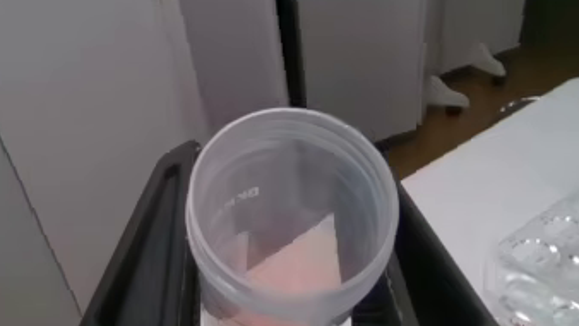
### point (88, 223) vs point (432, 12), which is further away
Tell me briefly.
Farther: point (432, 12)

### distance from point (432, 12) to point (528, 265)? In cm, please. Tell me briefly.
163.6 cm or so.

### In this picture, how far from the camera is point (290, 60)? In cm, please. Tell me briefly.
It's roughly 167.9 cm from the lens.

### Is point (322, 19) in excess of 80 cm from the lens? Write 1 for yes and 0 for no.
1

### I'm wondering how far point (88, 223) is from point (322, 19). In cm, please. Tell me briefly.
Roughly 87.9 cm in a straight line.

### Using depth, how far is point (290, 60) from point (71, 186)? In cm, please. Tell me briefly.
Around 83.1 cm.

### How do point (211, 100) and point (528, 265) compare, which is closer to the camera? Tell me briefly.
Looks like point (528, 265).

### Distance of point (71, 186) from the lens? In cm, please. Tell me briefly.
I'd say 106.3 cm.

